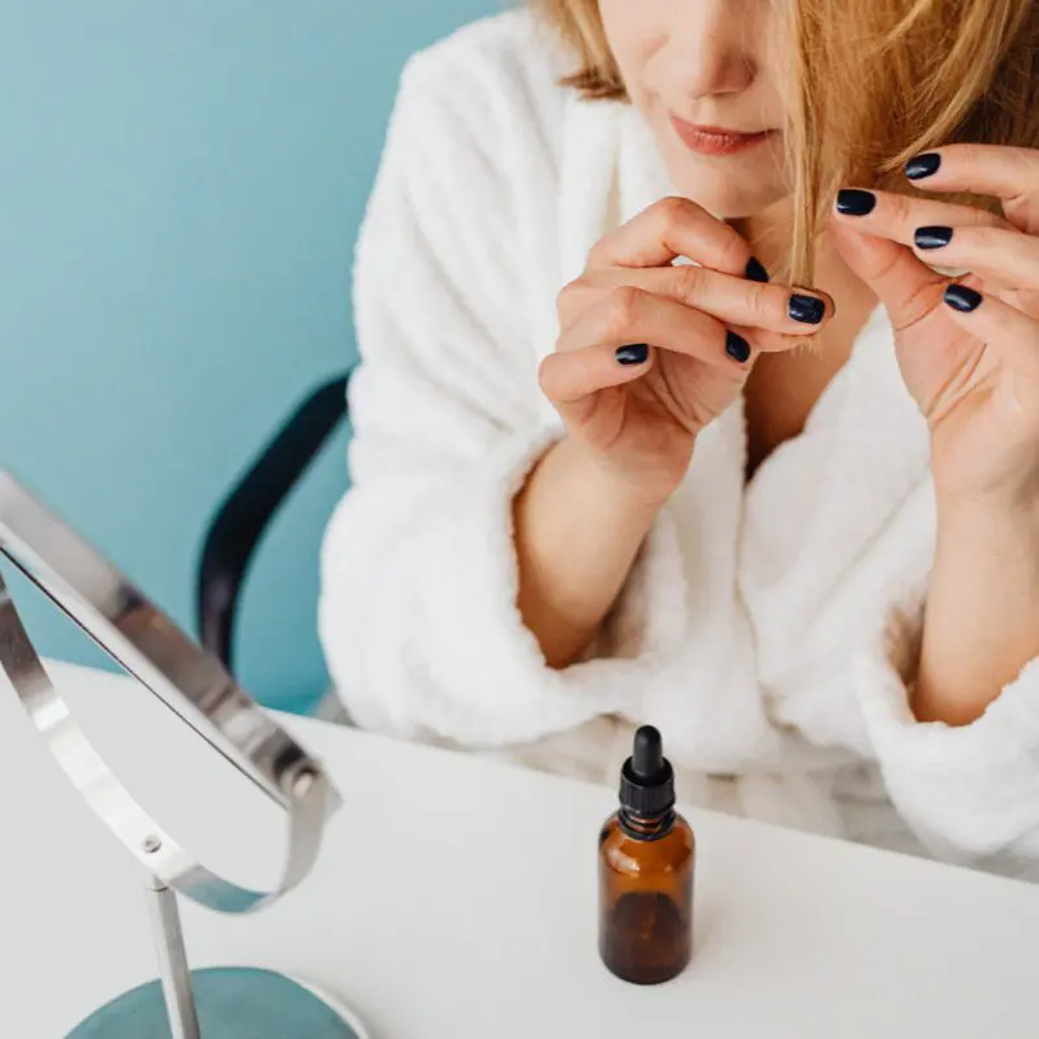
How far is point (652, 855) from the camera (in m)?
0.521
